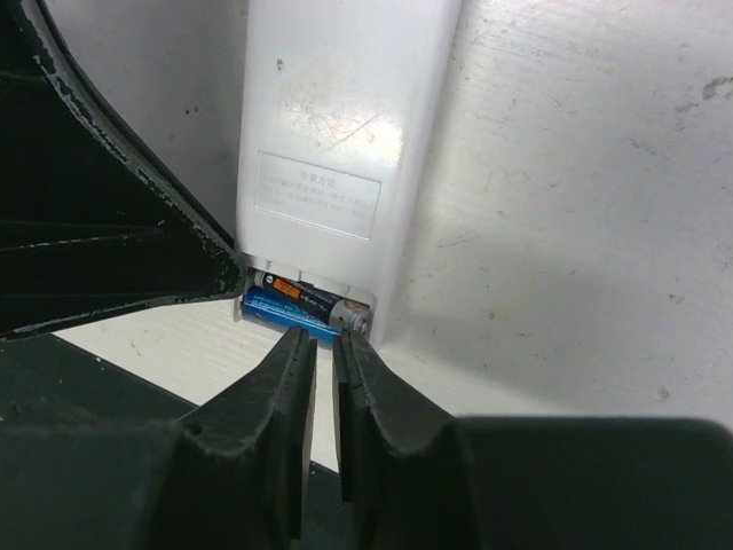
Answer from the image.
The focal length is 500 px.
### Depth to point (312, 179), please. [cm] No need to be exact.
14

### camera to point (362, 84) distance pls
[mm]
126

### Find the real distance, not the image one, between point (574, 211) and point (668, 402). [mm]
68

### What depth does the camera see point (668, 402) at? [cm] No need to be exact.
16

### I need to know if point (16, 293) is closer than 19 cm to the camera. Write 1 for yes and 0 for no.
1

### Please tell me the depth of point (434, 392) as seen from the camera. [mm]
181

